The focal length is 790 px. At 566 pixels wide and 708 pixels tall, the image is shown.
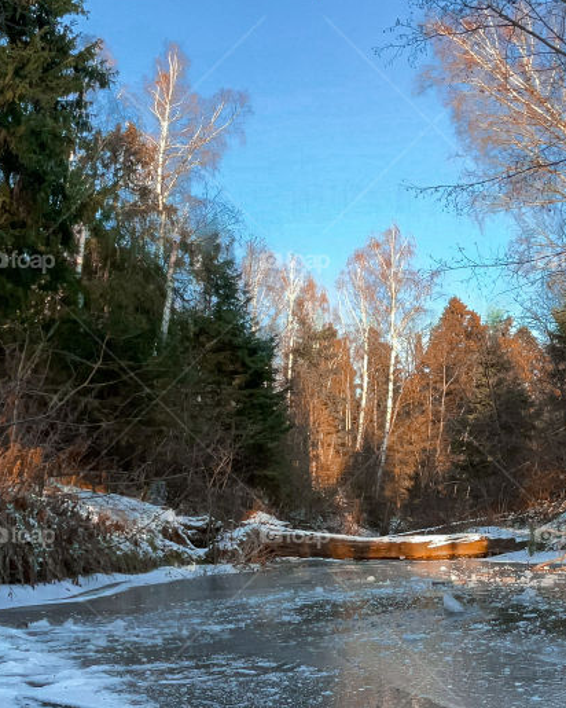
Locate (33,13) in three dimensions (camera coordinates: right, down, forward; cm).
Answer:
(-400, -540, 1298)

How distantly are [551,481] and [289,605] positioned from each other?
9.98 metres

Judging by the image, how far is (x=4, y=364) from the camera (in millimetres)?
11938

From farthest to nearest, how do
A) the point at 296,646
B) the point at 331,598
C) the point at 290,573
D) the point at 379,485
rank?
1. the point at 379,485
2. the point at 290,573
3. the point at 331,598
4. the point at 296,646

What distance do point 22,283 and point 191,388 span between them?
4.79 m

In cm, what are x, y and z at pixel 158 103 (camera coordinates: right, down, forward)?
(-318, -630, 2059)

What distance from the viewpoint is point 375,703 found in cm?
285

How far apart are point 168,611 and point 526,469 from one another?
1376 cm

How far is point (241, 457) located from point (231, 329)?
3094 millimetres

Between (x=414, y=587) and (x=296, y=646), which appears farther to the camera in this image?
(x=414, y=587)

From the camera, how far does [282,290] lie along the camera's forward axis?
108 feet

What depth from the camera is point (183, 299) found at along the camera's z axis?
20.6 meters

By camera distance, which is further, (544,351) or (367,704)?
(544,351)

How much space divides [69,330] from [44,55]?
169 inches

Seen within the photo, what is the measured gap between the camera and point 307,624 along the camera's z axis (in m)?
4.93

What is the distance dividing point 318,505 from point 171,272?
890 centimetres

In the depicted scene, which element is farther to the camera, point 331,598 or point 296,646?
point 331,598

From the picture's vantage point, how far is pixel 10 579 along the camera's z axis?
7.18 meters

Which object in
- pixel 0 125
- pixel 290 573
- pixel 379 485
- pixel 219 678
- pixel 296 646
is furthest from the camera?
pixel 379 485

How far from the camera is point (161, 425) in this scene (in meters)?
14.6

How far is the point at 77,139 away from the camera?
14295 millimetres

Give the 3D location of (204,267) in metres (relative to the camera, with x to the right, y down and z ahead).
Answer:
(-2.01, -2.13, 20.21)

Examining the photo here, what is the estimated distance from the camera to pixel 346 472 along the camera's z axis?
3109 cm
